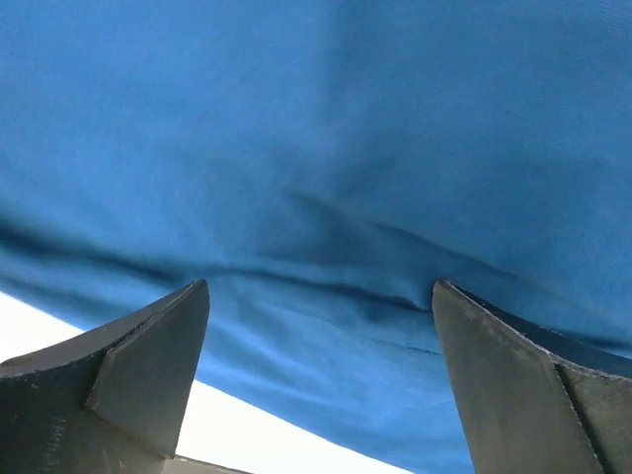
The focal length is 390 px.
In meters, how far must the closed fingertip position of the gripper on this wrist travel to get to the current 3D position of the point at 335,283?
0.006

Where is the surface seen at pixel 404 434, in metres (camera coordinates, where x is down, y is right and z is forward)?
(0.098, 0.041, 0.197)

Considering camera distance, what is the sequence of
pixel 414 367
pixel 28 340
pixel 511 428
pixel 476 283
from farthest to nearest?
1. pixel 28 340
2. pixel 414 367
3. pixel 476 283
4. pixel 511 428

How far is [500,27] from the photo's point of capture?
3.88 inches

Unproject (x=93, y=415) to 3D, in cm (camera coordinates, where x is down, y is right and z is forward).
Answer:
(3.4, -4.5, 7.5)

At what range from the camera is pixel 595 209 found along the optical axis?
0.373ft

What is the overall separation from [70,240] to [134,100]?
0.276ft

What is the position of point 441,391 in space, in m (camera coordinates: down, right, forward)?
(0.064, 0.051, 0.168)

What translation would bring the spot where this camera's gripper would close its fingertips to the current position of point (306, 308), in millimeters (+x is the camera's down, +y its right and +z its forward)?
(8, -6, 8)

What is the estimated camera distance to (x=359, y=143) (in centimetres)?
12.1

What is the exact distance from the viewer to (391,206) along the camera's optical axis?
0.426 ft

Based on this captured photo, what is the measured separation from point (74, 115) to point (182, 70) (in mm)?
54

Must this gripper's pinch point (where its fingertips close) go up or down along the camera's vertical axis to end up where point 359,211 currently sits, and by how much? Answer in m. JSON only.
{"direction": "up", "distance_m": 0.029}

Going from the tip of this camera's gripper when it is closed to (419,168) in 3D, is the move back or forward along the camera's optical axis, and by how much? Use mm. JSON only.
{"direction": "back", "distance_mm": 27}

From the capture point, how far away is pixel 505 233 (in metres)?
0.13

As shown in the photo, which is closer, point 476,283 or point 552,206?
point 552,206

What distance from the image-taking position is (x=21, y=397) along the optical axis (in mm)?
57

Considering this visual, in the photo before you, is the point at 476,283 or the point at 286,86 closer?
the point at 286,86

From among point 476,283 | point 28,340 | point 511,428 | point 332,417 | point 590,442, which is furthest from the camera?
point 28,340

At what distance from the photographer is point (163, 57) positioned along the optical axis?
122 millimetres

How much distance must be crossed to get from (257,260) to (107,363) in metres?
0.08

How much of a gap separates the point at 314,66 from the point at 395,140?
32 mm

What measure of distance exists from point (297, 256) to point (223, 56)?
7.1 centimetres

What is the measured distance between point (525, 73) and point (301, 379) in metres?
0.15

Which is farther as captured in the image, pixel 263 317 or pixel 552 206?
pixel 263 317

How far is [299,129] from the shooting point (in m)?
0.12

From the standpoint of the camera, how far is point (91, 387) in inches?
2.93
